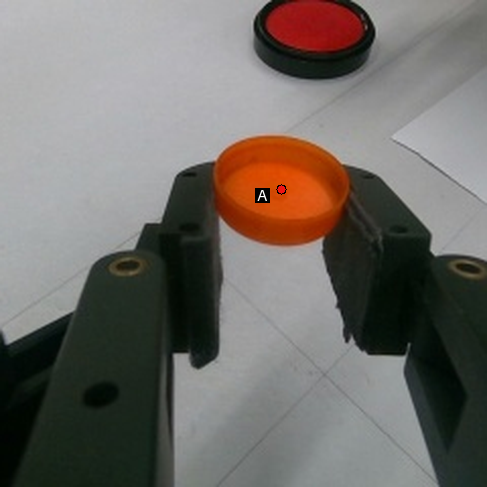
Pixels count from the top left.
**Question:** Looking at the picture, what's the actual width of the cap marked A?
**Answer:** Roughly 32mm

